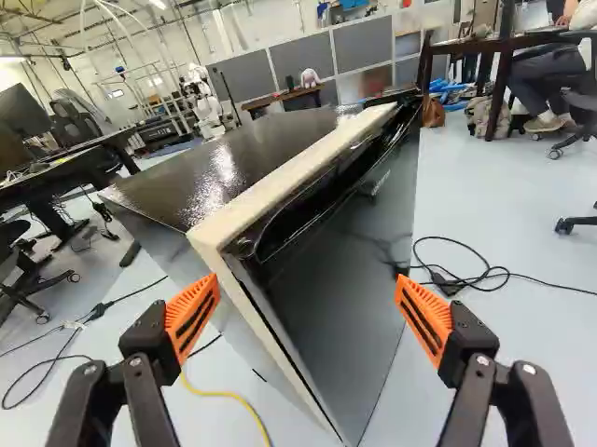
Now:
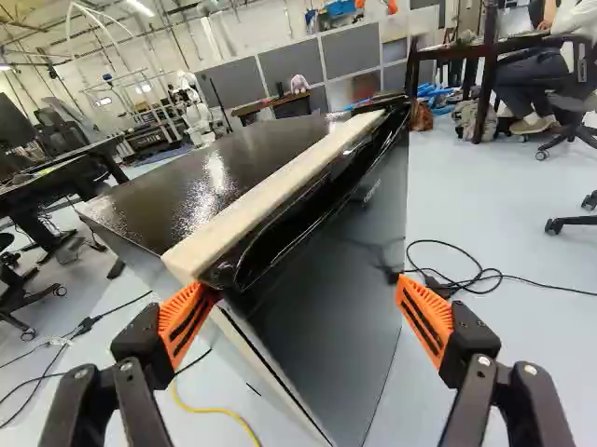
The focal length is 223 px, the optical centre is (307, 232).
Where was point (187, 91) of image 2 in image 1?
[198, 84]
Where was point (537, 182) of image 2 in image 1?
[550, 181]
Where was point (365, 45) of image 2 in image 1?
[377, 38]
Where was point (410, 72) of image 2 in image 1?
[423, 66]
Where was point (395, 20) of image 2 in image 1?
[408, 13]
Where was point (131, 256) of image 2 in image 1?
[149, 238]
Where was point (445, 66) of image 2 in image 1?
[459, 61]
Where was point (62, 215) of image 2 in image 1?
[75, 204]
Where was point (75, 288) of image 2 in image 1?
[88, 274]
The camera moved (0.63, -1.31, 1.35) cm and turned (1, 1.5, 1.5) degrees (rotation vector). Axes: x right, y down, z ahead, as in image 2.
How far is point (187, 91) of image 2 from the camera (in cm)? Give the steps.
In image 1: (198, 84)
Lens distortion: small
With the camera's turn undone = (198, 84) rotated by (-1, -1.5, -1.5) degrees = (188, 91)
Disparity in x = 188 - 187 = 1 px, too small to triangulate
Depth ≈ 219.0 cm
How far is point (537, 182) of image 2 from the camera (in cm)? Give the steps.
In image 1: (550, 181)
Lens distortion: too large to triangulate
Depth ≈ 141.7 cm
